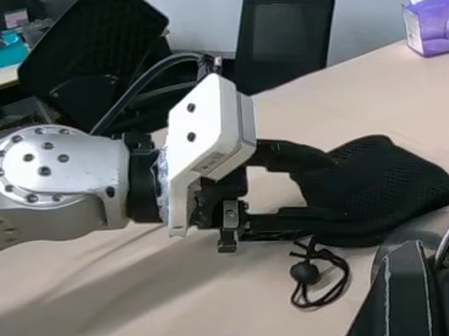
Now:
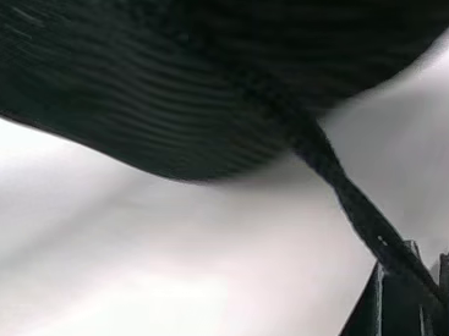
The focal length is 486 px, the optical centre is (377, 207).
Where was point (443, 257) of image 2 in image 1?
on the gripper
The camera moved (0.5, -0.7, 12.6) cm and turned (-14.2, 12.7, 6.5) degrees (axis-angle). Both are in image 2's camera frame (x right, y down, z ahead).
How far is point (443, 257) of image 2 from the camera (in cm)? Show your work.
Match in image 1: it moves with the camera, so can't triangulate
Estimated depth ~ 10.0 cm
